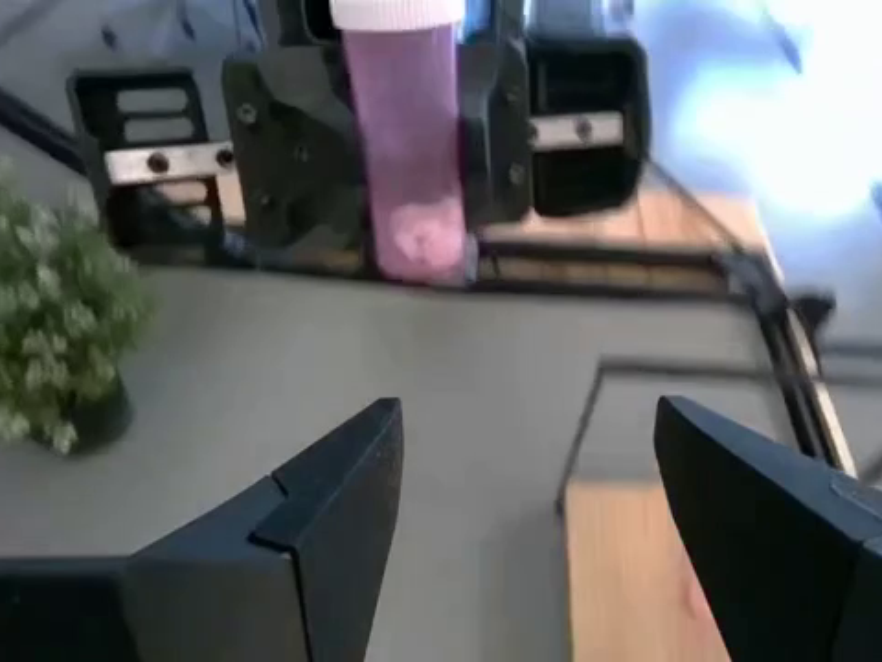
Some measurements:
### Can you tell me the distance from the gripper's fingers to the pink bottle? Reply in plain English.
Distance from the fingertips to the pink bottle: 86mm.

